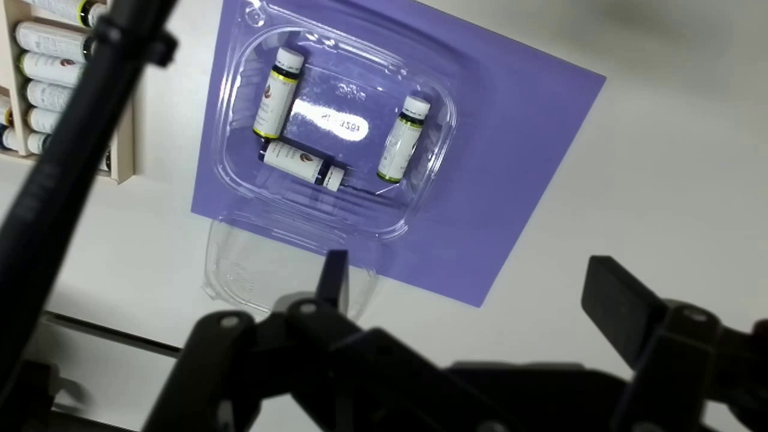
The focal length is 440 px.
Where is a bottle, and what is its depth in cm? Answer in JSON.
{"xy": [284, 74], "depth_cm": 37.4}
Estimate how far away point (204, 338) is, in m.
0.101
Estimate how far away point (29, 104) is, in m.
0.405
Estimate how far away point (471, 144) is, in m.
0.413
